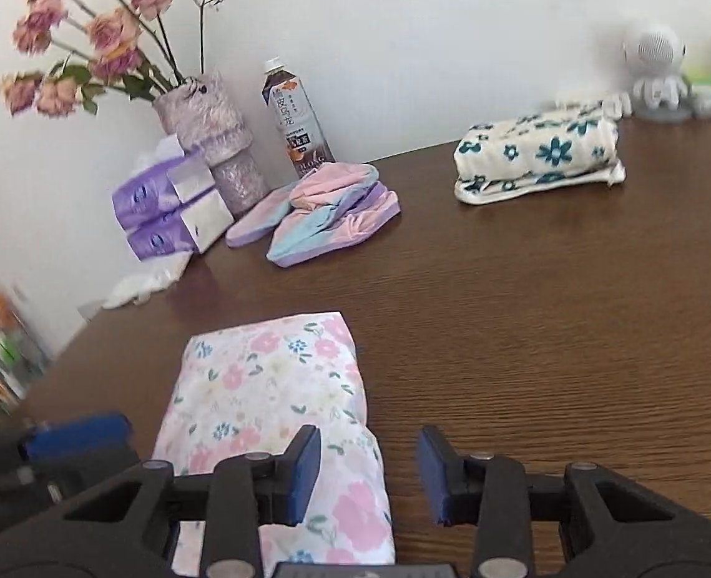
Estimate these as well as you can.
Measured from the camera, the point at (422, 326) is 31.8 centimetres away.
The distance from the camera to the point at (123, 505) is 7.3 centimetres.
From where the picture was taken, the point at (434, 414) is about 24.7 centimetres away.
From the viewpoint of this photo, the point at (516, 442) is 20.9 centimetres away.
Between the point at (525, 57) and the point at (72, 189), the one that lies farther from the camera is the point at (72, 189).
